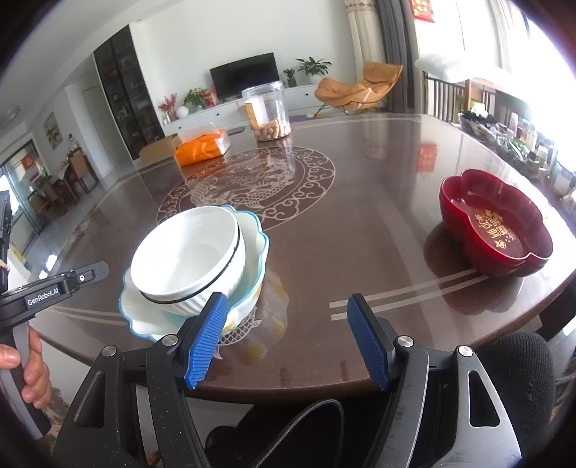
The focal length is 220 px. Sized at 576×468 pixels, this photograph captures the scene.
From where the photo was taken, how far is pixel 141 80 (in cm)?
206.2

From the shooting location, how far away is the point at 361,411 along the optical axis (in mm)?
138

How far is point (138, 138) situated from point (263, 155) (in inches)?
135.01

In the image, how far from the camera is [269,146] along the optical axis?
53.2cm

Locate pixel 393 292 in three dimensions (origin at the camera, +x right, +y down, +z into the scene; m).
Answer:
(0.107, 0.053, 0.196)

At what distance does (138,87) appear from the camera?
2124 mm

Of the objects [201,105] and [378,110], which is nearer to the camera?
[378,110]

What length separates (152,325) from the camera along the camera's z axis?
0.168 meters

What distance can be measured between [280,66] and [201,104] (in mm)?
1182

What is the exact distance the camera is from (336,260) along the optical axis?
0.240 metres

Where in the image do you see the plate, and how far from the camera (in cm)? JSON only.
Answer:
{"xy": [254, 248], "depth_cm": 20.5}

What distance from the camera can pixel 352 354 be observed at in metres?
0.163

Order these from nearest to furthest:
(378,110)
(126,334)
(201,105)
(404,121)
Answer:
(126,334)
(404,121)
(378,110)
(201,105)

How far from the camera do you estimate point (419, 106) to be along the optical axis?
181.5 cm

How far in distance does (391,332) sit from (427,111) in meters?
2.707

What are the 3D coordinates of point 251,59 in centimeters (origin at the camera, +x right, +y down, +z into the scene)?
(-42.5, -229.5, 213.8)

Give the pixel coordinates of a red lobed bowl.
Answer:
(500, 223)

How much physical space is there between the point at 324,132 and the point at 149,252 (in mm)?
521

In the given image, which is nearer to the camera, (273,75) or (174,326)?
(174,326)
